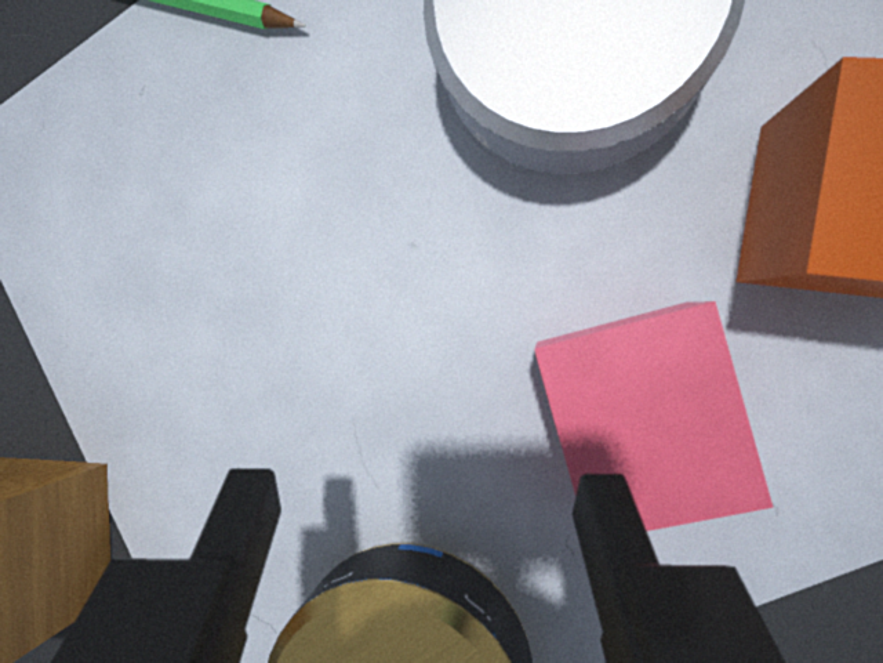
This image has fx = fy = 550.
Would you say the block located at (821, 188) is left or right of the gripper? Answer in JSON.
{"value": "right"}
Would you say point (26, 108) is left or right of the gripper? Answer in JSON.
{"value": "left"}
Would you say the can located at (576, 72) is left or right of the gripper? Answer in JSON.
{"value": "right"}
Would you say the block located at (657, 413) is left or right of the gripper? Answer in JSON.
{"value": "right"}
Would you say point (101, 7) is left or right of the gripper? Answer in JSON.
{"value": "left"}
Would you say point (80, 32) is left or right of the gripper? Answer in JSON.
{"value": "left"}
